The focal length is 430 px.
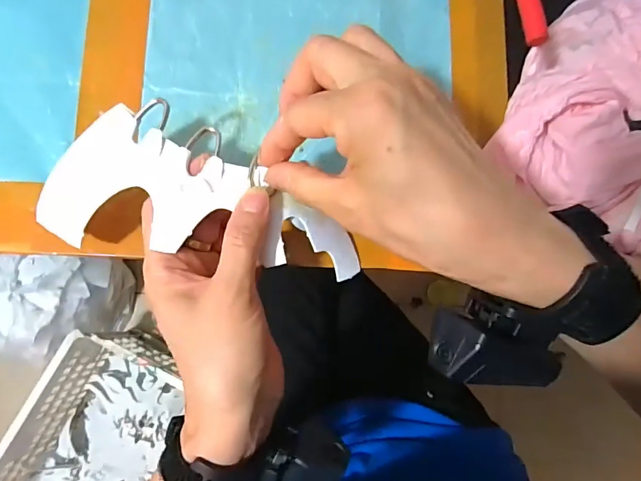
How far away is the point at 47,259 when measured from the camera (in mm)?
824

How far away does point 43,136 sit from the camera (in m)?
0.295

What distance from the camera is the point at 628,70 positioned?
0.285 meters

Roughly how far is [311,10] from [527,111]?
170 millimetres

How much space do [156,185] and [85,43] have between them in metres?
0.153

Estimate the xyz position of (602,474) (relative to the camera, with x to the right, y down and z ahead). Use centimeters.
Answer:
(56.0, 46.4, 85.6)

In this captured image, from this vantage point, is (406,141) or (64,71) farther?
(64,71)

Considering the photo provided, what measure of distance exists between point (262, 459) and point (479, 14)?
1.115 feet

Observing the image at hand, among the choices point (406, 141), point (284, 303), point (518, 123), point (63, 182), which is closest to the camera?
point (406, 141)

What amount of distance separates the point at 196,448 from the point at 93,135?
0.178 m

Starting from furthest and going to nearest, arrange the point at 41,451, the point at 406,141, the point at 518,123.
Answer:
the point at 41,451, the point at 518,123, the point at 406,141

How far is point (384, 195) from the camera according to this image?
0.583 feet

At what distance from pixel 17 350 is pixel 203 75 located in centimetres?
74.8

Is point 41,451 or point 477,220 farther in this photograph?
point 41,451

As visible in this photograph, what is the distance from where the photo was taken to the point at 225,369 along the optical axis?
0.689ft

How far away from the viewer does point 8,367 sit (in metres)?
0.994

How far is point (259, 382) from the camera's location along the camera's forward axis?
8.61 inches

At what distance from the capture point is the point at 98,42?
1.003 feet

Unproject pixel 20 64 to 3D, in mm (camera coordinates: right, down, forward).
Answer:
(-209, -123, 300)

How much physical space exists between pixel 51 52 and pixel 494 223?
1.036 feet

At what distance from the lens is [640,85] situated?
11.33 inches

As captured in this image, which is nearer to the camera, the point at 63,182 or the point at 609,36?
the point at 63,182

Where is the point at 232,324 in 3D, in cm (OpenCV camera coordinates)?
(-4.3, 4.1, 20.9)
